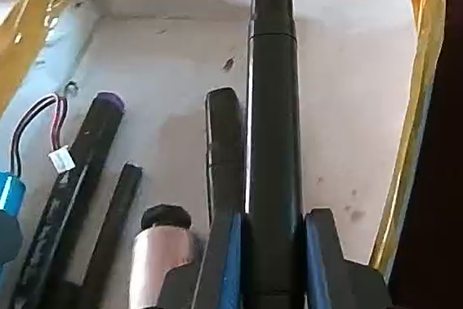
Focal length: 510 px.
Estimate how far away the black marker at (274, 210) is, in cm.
11.6
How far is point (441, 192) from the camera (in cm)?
15.5
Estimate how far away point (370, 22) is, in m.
0.20
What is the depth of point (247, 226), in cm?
11.5
